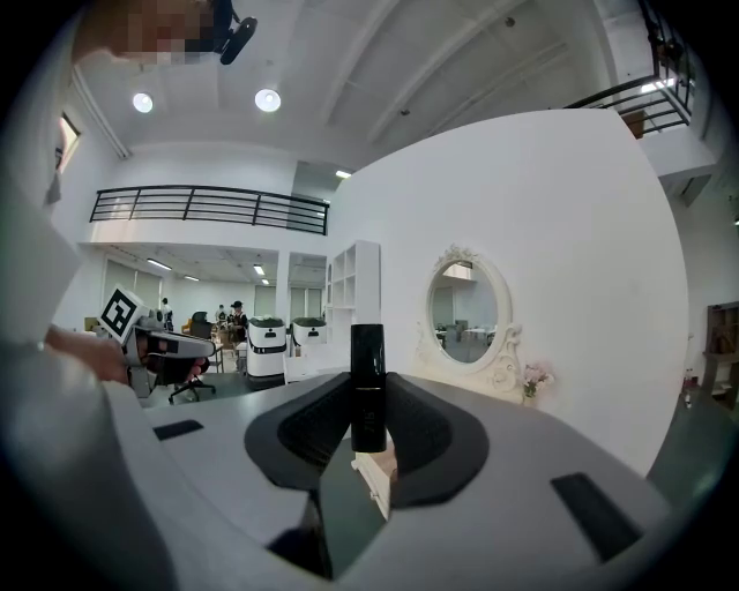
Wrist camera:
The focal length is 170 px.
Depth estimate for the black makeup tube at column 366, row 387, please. 10 centimeters
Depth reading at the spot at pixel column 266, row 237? 294 centimeters
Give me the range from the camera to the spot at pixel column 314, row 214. 359 centimeters
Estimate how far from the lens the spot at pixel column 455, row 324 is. 94 centimeters
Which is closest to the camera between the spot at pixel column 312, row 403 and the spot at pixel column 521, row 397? the spot at pixel column 312, row 403
